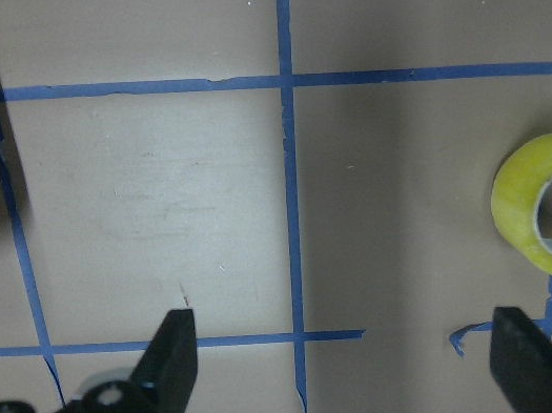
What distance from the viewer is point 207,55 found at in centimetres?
38.5

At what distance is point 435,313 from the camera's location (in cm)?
45.6

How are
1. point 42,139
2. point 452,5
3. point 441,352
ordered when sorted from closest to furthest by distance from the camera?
point 452,5, point 42,139, point 441,352

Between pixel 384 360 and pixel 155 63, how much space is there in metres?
0.34

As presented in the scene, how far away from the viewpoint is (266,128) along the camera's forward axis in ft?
1.32

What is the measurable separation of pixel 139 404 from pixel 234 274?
13.77 inches

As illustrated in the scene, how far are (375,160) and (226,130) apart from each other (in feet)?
0.41

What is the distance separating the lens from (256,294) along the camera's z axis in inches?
17.89

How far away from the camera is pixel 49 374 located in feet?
1.60

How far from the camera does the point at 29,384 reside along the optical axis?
493 millimetres

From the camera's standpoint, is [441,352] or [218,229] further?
[441,352]

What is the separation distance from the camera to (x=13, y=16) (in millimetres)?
380

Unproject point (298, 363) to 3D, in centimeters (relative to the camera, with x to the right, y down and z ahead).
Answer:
(2.2, 15.2, 47.8)

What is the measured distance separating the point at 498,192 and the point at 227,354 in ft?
0.94

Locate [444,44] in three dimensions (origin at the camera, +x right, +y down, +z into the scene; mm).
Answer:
(132, -127, 376)

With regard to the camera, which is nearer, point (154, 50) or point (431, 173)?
point (154, 50)

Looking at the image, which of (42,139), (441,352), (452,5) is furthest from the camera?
(441,352)

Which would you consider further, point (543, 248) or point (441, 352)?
point (441, 352)

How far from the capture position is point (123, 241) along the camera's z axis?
17.32 inches

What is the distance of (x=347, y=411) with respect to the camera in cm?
49.6

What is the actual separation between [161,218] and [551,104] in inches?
13.41

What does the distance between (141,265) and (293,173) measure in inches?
6.29

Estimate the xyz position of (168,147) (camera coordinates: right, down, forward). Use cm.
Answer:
(-8.8, -4.9, 41.1)
